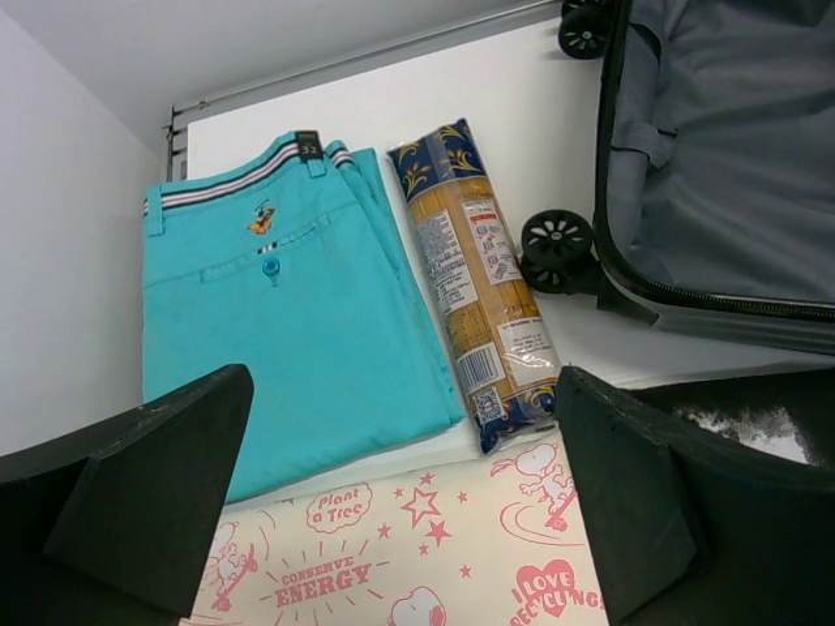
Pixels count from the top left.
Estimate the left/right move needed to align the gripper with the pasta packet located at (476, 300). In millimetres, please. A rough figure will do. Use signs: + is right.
48

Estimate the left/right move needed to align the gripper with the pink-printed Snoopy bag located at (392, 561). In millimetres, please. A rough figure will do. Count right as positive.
-12

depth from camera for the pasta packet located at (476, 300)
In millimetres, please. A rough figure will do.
390

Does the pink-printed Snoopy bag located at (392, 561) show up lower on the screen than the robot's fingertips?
yes

